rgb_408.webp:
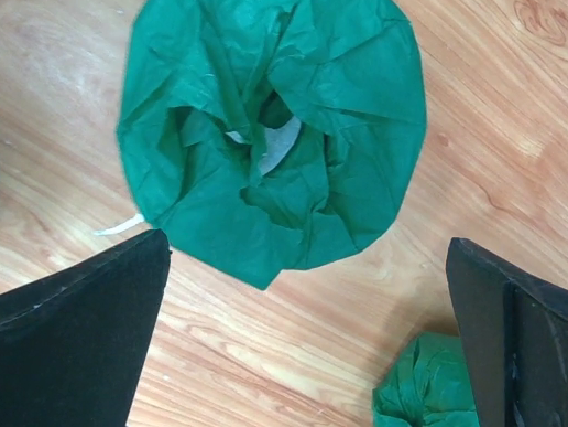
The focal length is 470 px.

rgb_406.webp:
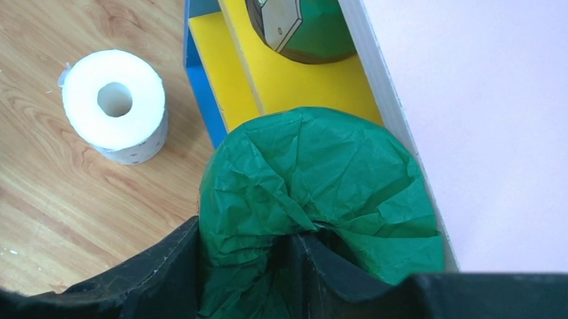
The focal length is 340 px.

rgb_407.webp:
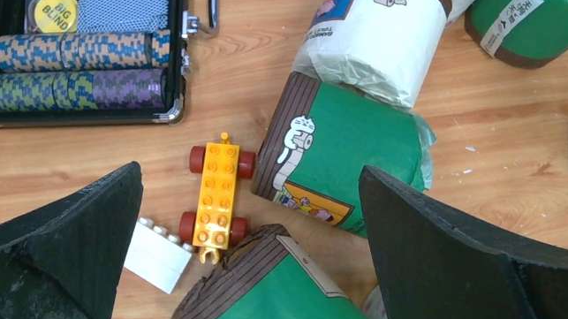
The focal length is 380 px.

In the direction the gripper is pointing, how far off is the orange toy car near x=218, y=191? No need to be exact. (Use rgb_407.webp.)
about 4in
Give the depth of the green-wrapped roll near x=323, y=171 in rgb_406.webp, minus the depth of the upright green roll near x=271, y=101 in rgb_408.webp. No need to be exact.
-2in
